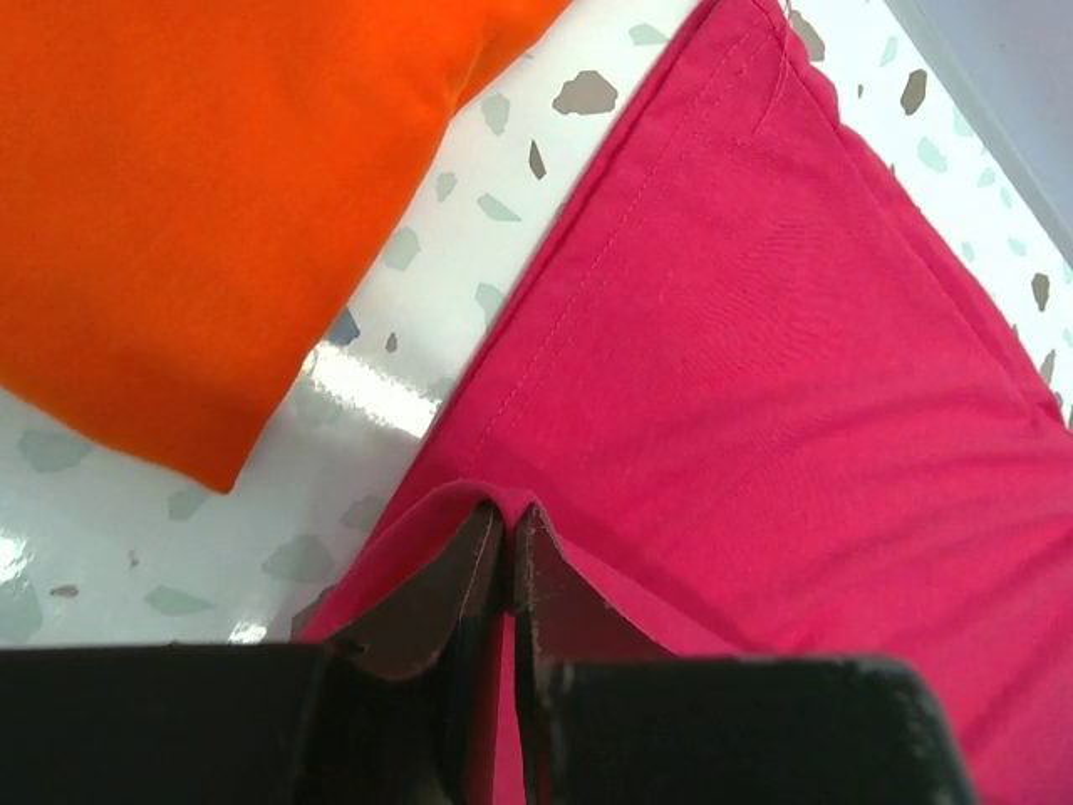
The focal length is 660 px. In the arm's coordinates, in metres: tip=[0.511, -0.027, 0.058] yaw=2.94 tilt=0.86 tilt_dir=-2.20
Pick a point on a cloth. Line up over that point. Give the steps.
Cloth: pixel (743, 356)
Spot straight below the gripper: (451, 482)
Offset right in the image ≈ 0.107 m
Offset up in the image ≈ 0.036 m
Image right, in the arm's axes = (cos(yaw), sin(yaw)) = (cos(2.94), sin(2.94)) = (-0.980, 0.200)
Image up, in the arm's axes = (-sin(yaw), cos(yaw)) = (-0.200, -0.980)
Move = offset right × image right + offset up × image up = 0.107 × (-0.980, 0.200) + 0.036 × (-0.200, -0.980) = (-0.112, -0.014) m
Target = tip + move = (0.511, -0.027) + (-0.112, -0.014) = (0.399, -0.041) m
Distance to move = √((-0.112)² + (-0.014)²) = 0.113 m
Lined up before moving (within 0.02 m)? 0.113 ≥ 0.02, so no
